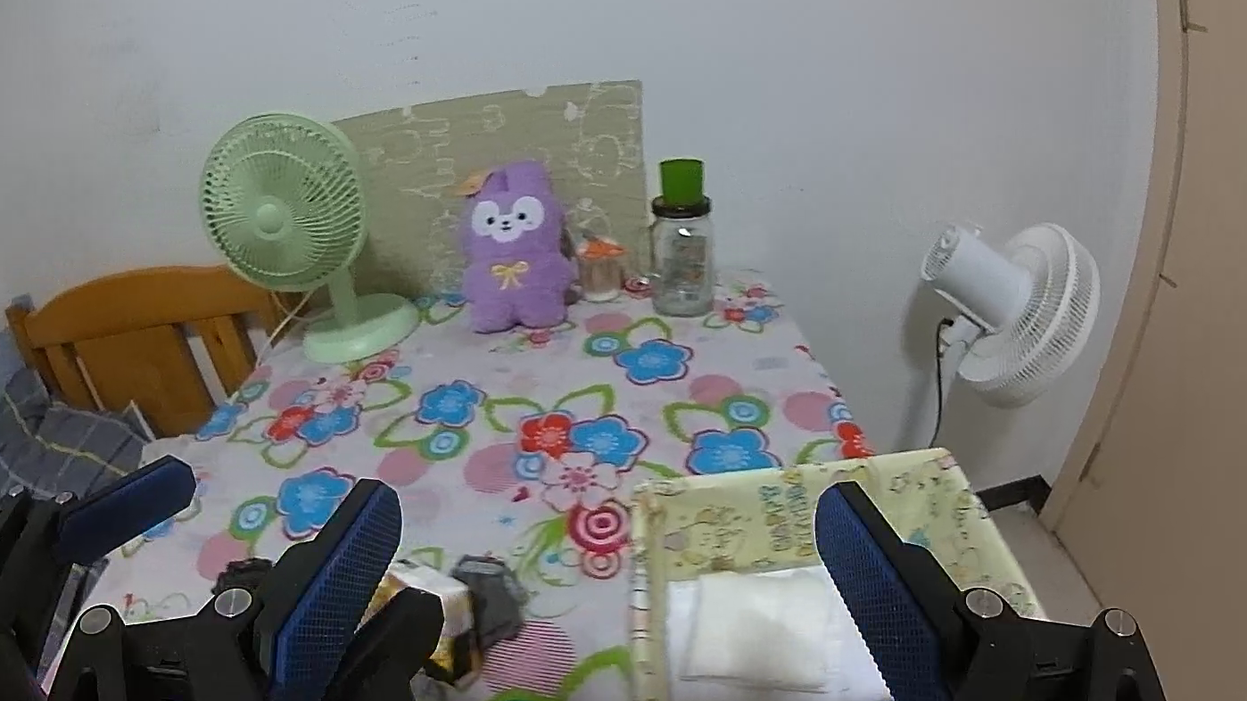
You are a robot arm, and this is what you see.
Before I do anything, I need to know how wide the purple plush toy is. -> 0.121m
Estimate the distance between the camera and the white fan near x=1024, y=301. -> 0.596m
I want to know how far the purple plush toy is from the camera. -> 0.646m
